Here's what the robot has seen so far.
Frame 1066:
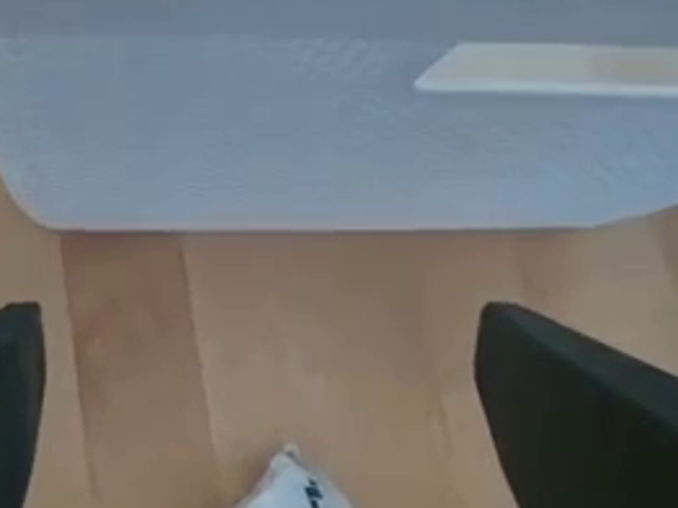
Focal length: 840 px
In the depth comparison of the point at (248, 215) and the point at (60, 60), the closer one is the point at (60, 60).
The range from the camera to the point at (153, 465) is 11.9 inches.
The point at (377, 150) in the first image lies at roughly 9.0 inches from the camera.
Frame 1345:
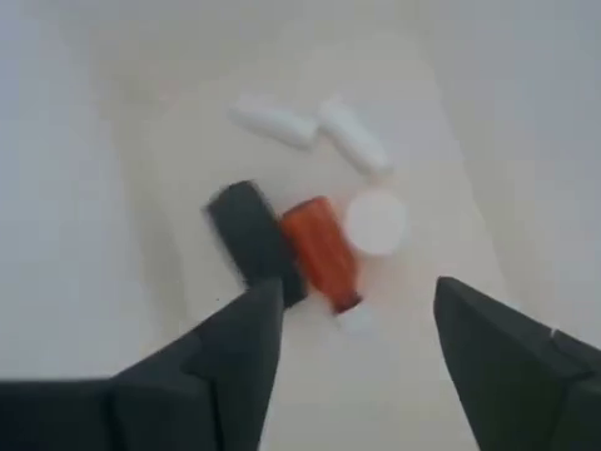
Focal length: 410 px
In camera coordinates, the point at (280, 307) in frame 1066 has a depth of 13.2 inches.
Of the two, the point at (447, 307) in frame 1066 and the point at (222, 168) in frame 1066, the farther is the point at (447, 307) in frame 1066.
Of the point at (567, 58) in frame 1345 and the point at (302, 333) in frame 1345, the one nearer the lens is the point at (567, 58) in frame 1345.
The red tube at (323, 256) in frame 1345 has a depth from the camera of 11.4 inches.
